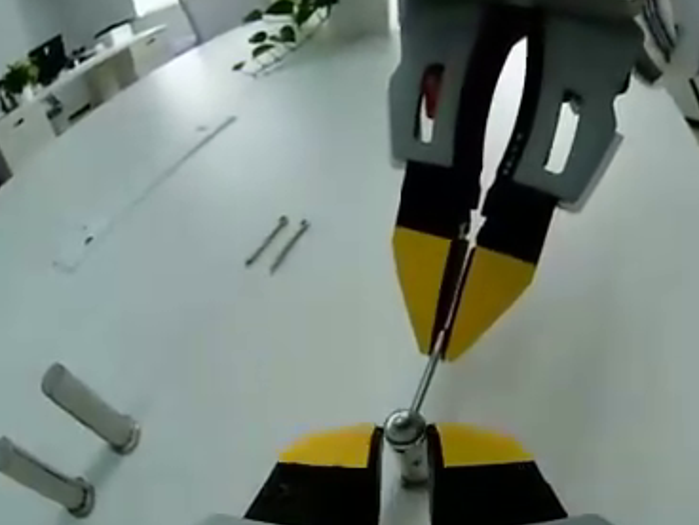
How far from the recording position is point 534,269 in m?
0.118

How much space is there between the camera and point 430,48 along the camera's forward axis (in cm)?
11.7

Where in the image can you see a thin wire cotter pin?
[432,362]

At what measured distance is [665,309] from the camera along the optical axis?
18.9 centimetres

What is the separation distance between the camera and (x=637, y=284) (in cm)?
20.8

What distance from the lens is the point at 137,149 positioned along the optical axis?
51.8 centimetres

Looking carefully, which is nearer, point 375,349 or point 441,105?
point 441,105

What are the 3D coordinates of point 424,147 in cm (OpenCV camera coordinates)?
(2.4, -3.8, 12.6)

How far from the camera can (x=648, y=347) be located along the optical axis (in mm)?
177

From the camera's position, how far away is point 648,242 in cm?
22.9

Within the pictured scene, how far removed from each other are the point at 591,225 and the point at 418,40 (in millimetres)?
208

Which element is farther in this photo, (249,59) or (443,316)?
(249,59)

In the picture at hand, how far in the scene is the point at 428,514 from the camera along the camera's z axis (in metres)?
0.149

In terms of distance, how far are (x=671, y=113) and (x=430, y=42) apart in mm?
460

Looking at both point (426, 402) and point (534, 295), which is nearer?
point (426, 402)

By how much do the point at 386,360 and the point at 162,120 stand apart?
1.872ft

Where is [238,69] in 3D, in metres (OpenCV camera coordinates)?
(-0.207, -0.340, 0.644)

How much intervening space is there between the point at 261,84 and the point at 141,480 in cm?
58.9
